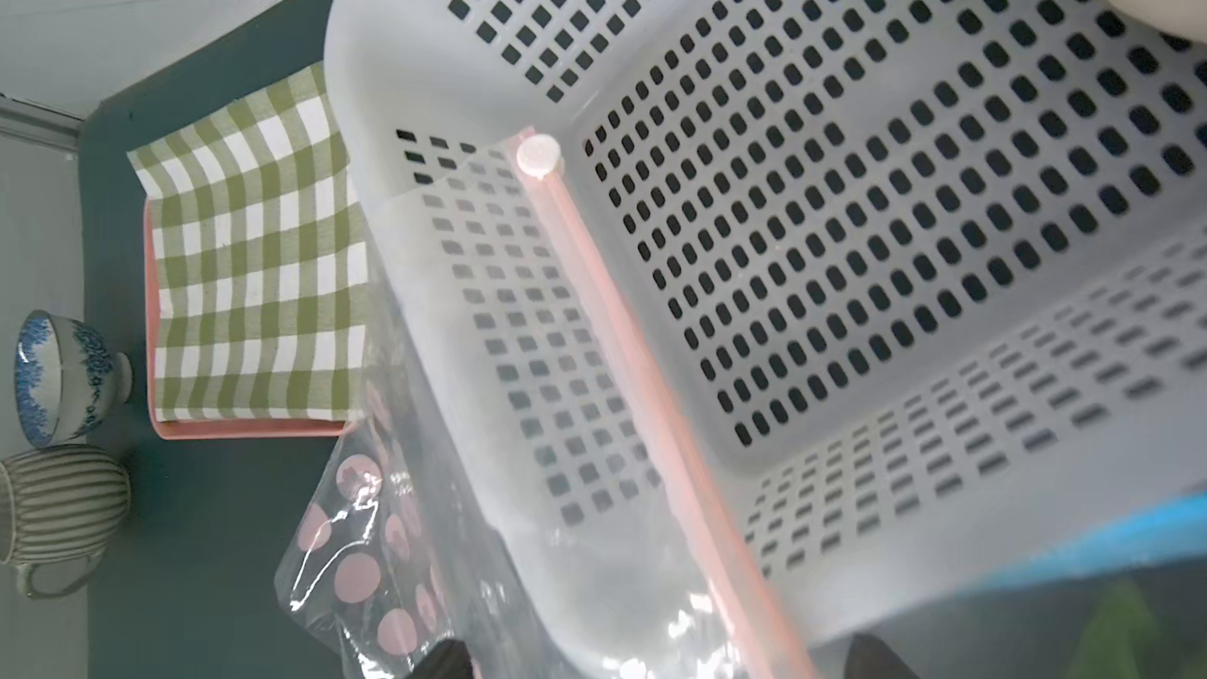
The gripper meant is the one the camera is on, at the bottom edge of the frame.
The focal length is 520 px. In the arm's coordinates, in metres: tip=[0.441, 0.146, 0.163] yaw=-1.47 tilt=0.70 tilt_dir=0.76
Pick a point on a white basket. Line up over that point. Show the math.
White basket: at (854, 240)
Where the gripper would land: (806, 523)
Offset right in the picture: about 0.023 m
Offset up in the picture: about 0.109 m
Picture right, in the arm's axes = (cos(yaw), sin(yaw)) = (cos(-1.47), sin(-1.47)) = (0.101, -0.995)
Picture up, in the arm's axes = (-sin(yaw), cos(yaw)) = (0.995, 0.101)
Move = offset right * picture right + offset up * picture up = 0.023 * (0.101, -0.995) + 0.109 * (0.995, 0.101) = (0.111, -0.012) m
Goal = tip + move = (0.441, 0.146) + (0.111, -0.012) = (0.552, 0.134) m
Length of the move = sqrt(0.111^2 + (-0.012)^2) = 0.112 m
Lined up before the move (within 0.02 m)? 0.112 >= 0.02, so no
